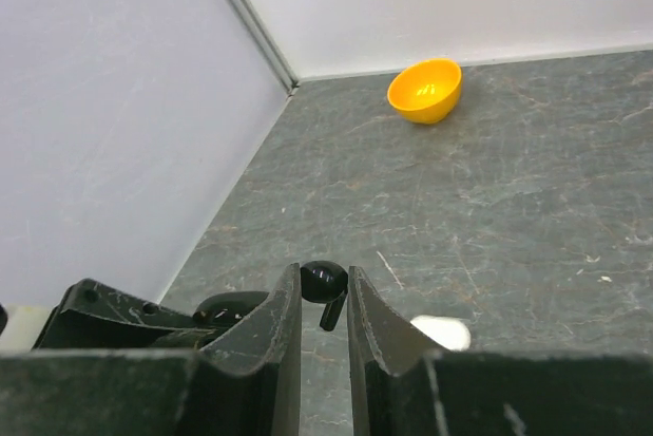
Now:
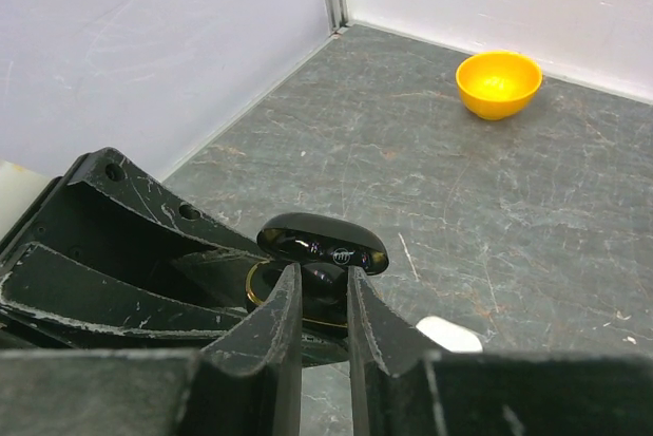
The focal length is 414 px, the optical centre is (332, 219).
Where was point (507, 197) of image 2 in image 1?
[464, 186]
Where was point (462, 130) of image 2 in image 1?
[412, 141]
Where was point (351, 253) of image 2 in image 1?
moved
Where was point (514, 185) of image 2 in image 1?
[467, 173]
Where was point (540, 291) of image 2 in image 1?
[512, 261]
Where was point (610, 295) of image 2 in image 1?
[576, 243]
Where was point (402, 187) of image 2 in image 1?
[372, 210]
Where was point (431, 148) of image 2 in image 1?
[389, 166]
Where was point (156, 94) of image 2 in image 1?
[151, 203]
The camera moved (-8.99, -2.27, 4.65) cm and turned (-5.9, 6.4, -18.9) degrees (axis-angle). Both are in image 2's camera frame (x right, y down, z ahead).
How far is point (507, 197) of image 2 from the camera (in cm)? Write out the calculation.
Same point in image 1: (464, 186)
Lens distortion: small
Without the rotation = (464, 186) rotated by (5.9, -6.4, 18.9) degrees = (427, 181)
Parallax in x = 427 - 507 = -80 px
Pixels from centre = 427 - 332 = 95 px
Depth = (focal length * move right - pixels from centre * move ahead) / parallax = (414 * (-8.99) - 95 * 4.65) / (-80) = (-3721.86 - 441.75) / (-80) = -4163.61 / (-80) = 52.0 cm
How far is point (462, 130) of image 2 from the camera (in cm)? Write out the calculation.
Same point in image 1: (412, 141)
Lens distortion: small
Without the rotation = (412, 141) rotated by (5.9, -6.4, 18.9) degrees = (395, 121)
Parallax in x = 395 - 462 = -67 px
Pixels from centre = 395 - 332 = 63 px
Depth = (focal length * move right - pixels from centre * move ahead) / parallax = (414 * (-8.99) - 63 * 4.65) / (-67) = (-3721.86 - 292.95) / (-67) = -4014.81 / (-67) = 59.9 cm
